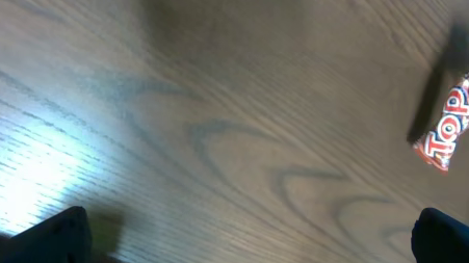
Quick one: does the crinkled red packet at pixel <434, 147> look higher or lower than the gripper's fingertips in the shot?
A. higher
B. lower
A
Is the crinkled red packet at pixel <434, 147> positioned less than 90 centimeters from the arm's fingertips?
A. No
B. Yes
B
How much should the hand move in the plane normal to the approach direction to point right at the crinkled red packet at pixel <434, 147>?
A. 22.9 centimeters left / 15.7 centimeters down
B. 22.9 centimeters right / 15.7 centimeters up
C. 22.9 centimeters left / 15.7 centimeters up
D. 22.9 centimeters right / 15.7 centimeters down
D
